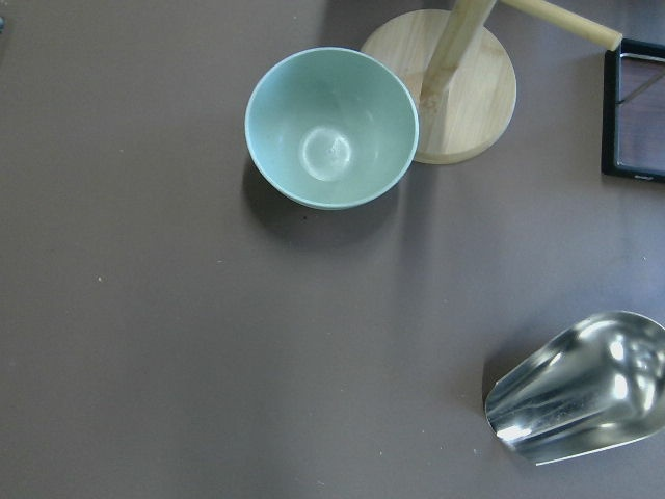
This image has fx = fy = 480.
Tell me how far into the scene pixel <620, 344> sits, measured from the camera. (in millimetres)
377

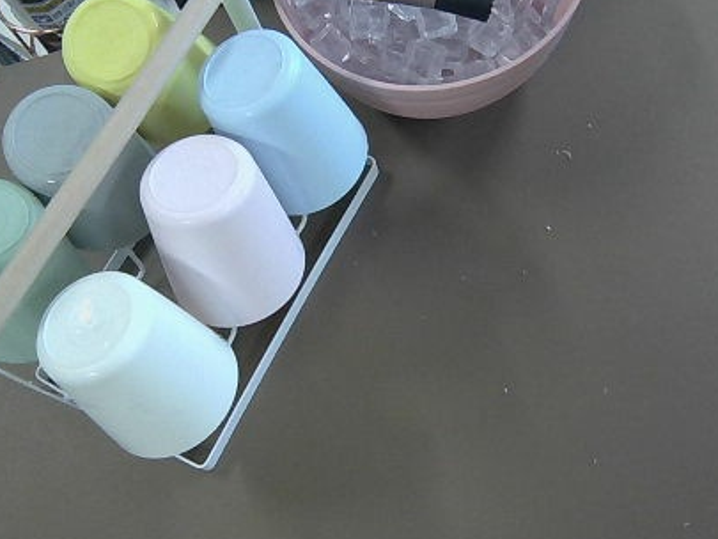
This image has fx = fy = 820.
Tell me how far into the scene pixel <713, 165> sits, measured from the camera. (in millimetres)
527

